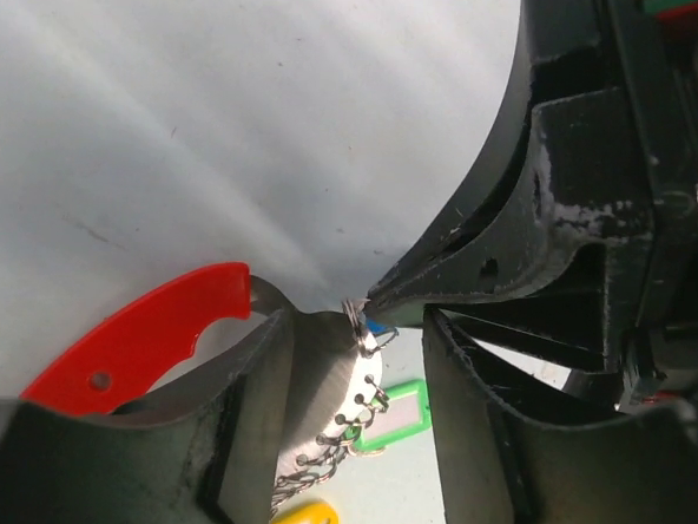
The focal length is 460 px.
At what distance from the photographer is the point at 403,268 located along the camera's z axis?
0.152 meters

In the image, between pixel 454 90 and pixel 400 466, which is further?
pixel 454 90

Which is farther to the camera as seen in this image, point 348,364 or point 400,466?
point 400,466

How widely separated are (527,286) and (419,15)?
0.177m

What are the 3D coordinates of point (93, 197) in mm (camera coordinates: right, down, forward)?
(-88, -22, 160)

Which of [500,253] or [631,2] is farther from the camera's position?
[500,253]

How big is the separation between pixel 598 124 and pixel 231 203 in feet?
0.461

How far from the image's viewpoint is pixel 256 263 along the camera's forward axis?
18.3 cm

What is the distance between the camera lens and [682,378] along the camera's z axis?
9.9cm

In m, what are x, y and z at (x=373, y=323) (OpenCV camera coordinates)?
(0.010, 0.025, 0.185)

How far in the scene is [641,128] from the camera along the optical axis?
0.201ft

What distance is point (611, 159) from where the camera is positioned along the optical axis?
0.064 metres

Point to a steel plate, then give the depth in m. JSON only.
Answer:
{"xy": [328, 380], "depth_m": 0.180}

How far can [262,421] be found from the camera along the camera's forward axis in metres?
0.102

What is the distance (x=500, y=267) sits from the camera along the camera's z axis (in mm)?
103

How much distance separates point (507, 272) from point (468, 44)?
0.579ft

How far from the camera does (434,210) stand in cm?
22.0

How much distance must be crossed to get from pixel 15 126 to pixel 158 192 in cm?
4.7

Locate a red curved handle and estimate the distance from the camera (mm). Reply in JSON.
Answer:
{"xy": [135, 333], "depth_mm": 159}
